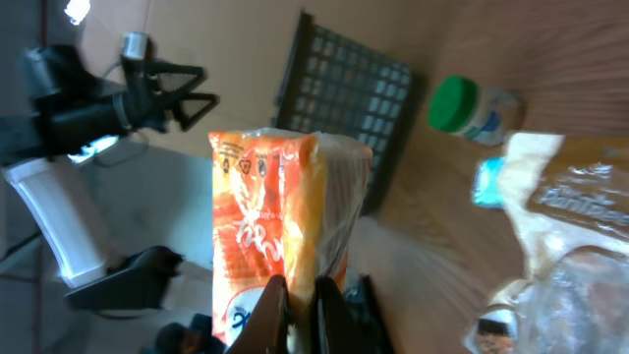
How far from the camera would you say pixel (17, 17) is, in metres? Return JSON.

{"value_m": 2.072}

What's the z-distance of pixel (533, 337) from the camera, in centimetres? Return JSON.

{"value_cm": 23.6}

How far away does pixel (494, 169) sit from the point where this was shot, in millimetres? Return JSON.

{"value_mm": 334}

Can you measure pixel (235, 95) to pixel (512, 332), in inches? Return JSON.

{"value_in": 33.2}

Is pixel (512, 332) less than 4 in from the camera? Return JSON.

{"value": false}

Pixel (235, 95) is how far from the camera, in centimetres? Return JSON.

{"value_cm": 91.7}

